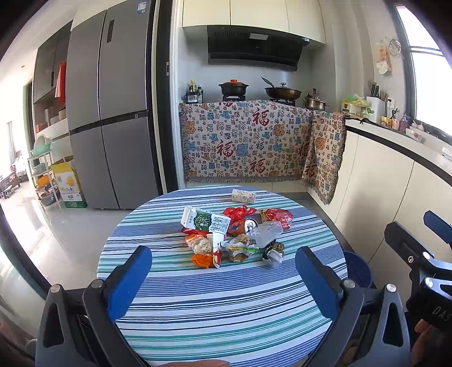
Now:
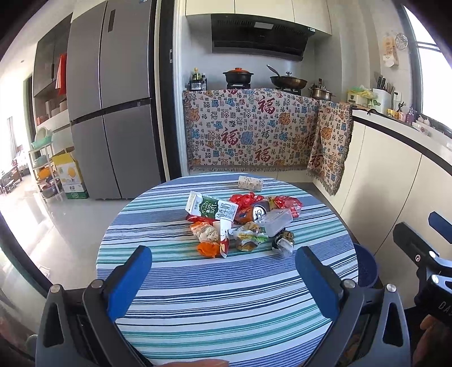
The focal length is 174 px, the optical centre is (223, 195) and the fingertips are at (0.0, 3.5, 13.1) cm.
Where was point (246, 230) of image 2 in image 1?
[237, 242]
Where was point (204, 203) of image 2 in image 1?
[198, 217]
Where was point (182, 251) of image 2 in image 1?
[178, 262]
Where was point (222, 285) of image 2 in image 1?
[216, 293]
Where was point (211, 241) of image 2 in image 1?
[205, 253]
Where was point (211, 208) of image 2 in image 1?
[205, 221]
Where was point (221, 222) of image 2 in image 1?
[213, 234]
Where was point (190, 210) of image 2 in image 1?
[185, 223]
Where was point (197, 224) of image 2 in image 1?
[191, 237]
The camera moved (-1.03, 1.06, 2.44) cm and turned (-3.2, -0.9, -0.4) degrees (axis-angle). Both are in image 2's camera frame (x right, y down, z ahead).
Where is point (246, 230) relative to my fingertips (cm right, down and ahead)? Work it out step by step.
Same point in image 1: (237, 242)
Lens distortion: small
With the camera's turn undone = (237, 242) rotated by (3.2, 0.9, 0.4) degrees = (239, 232)
Disparity in x = 239 - 246 = -7 px, too small to triangulate
Depth: about 33.7 cm
Right of the camera: about 4.6 cm
Down from the camera: about 7.0 cm
Offset = (right, down, depth) - fingertips = (4.6, 7.0, 33.7) - (0.0, 3.5, 13.1) = (4.6, 3.5, 20.6) cm
Between the fingers? no
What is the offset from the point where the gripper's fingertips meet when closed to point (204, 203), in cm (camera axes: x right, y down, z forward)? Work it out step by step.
Same point in image 1: (198, 217)
Lens distortion: small
With the camera's turn undone = (198, 217) rotated by (3.2, 0.9, 0.4) degrees = (201, 207)
Disparity in y = 207 - 203 = 4 px, too small to triangulate
Depth: about 38.2 cm
Right of the camera = (x - centre x) * depth / focal length = (204 - 223) * 38.2 / 174 = -4.2 cm
Down from the camera = (y - centre y) * depth / focal length = (203 - 195) * 38.2 / 174 = 1.8 cm
Offset = (right, down, depth) - fingertips = (-4.2, 1.8, 38.2) - (0.0, 3.5, 13.1) = (-4.2, -1.7, 25.1) cm
Between the fingers? no
